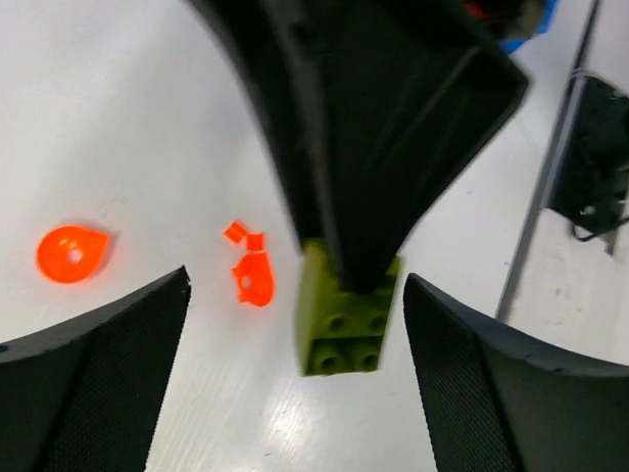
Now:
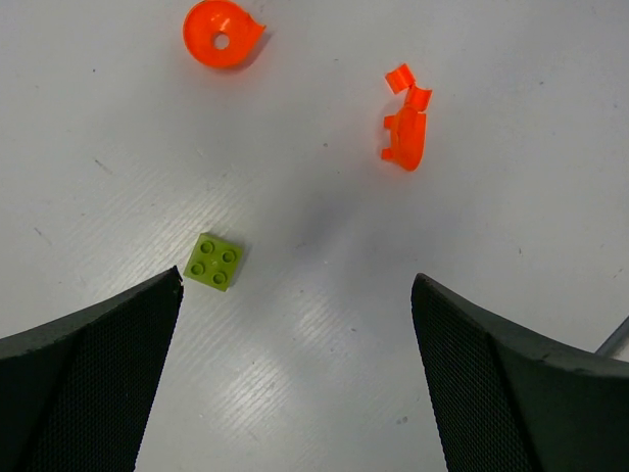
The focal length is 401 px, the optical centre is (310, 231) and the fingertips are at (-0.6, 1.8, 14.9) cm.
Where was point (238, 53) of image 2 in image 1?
[90, 263]
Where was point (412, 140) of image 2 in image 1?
[259, 279]
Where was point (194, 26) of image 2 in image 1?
[45, 252]
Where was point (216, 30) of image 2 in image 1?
[67, 250]
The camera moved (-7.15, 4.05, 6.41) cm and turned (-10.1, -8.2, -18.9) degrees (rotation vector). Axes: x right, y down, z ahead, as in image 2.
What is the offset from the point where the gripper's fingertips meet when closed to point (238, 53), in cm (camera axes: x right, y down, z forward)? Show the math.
Same point in image 1: (90, 263)
Lens distortion: small
Corrected for the turn = (90, 263) rotated by (10.1, 8.2, 18.9) degrees = (169, 133)
Parallax in y = 133 - 53 = 80 px
Pixels from centre = 133 - 231 = -98 px
Depth = (focal length * move down - pixels from centre * move ahead) / parallax = (401 * 4.05 - (-98) * 6.41) / 80 = (1624.05 - (-628.18)) / 80 = 2252.23 / 80 = 28.2 cm
Right of the camera = (x - centre x) * depth / focal length = (238 - 310) * 28.2 / 401 = -5.1 cm
Down from the camera = (y - centre y) * depth / focal length = (53 - 231) * 28.2 / 401 = -12.5 cm
Offset = (right, down, depth) - fingertips = (-5.1, -12.5, 28.2) - (-0.6, 1.8, 14.9) = (-4.5, -14.3, 13.3) cm
Between the fingers? no
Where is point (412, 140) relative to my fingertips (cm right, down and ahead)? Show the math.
Same point in image 1: (259, 279)
Lens distortion: small
Corrected for the turn = (259, 279) rotated by (10.1, 8.2, 18.9) degrees = (315, 200)
Parallax in x = 315 - 412 = -97 px
Pixels from centre = 315 - 310 = 5 px
Depth = (focal length * move right - pixels from centre * move ahead) / parallax = (401 * (-7.15) - 5 * 6.41) / (-97) = (-2867.15 - 32.05) / (-97) = -2899.2 / (-97) = 29.9 cm
Right of the camera = (x - centre x) * depth / focal length = (412 - 310) * 29.9 / 401 = 7.6 cm
Down from the camera = (y - centre y) * depth / focal length = (140 - 231) * 29.9 / 401 = -6.8 cm
Offset = (right, down, depth) - fingertips = (7.6, -6.8, 29.9) - (-0.6, 1.8, 14.9) = (8.2, -8.6, 15.0) cm
Between the fingers? no
